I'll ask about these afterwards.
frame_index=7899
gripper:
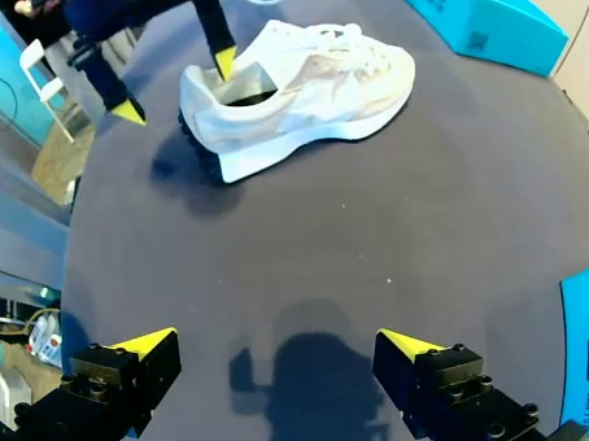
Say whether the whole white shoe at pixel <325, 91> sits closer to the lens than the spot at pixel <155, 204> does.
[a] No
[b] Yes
b
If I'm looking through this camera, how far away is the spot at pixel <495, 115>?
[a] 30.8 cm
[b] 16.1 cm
a
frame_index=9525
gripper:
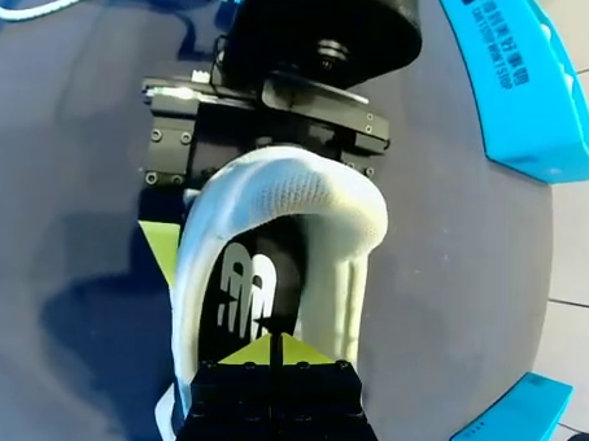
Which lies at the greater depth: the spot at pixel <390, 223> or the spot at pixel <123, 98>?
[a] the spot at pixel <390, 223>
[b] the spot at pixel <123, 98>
a
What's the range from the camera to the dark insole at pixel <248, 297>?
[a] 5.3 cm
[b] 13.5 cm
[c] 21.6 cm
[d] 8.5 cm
b
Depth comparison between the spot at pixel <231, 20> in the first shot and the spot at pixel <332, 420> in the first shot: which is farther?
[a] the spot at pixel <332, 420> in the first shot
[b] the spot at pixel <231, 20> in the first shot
b
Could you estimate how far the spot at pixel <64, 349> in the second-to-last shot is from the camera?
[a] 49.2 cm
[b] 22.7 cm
b
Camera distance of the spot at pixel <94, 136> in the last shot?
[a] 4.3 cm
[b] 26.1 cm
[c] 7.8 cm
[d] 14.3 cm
d
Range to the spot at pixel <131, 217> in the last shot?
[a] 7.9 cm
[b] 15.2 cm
b
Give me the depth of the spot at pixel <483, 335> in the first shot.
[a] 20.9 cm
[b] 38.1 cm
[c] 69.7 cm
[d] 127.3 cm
a
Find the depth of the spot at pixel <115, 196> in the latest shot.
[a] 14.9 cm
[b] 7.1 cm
a
